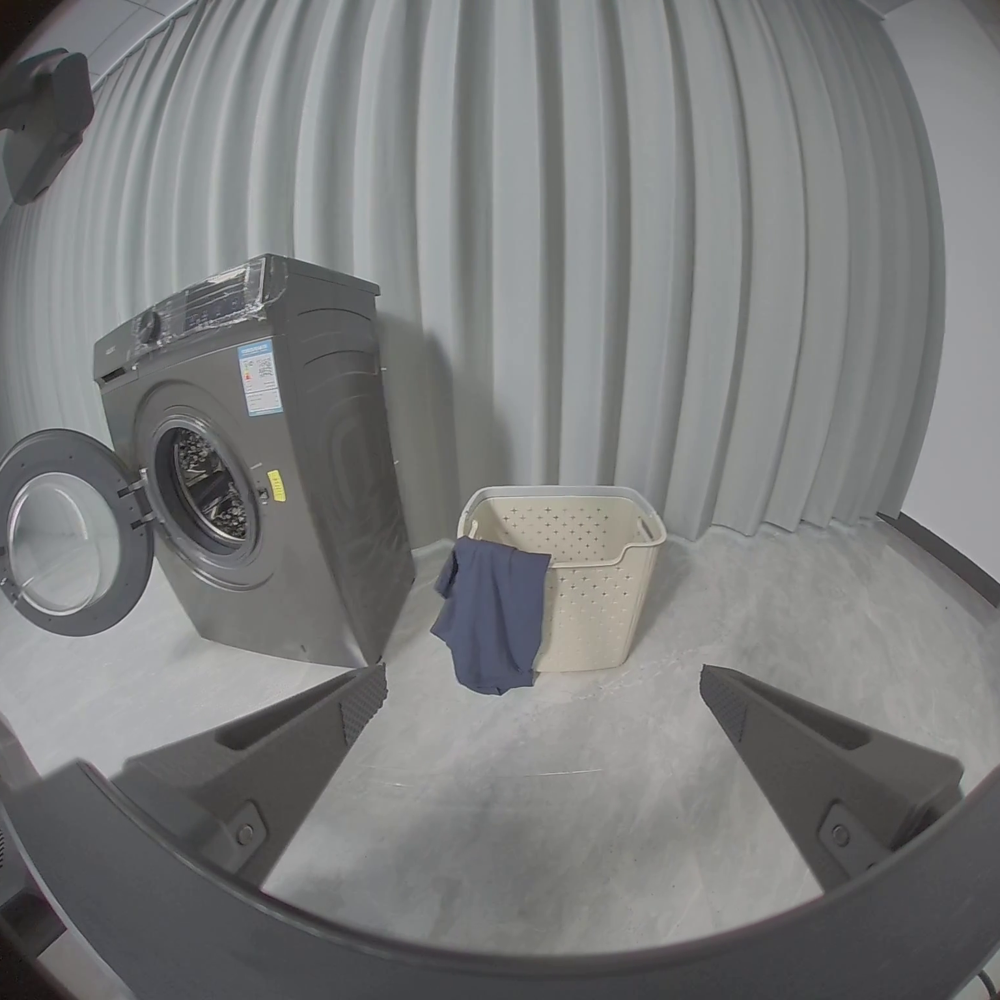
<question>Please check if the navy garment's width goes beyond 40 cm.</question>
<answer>No</answer>
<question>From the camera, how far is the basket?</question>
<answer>83.1 cm</answer>
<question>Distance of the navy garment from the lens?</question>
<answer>58.8 cm</answer>
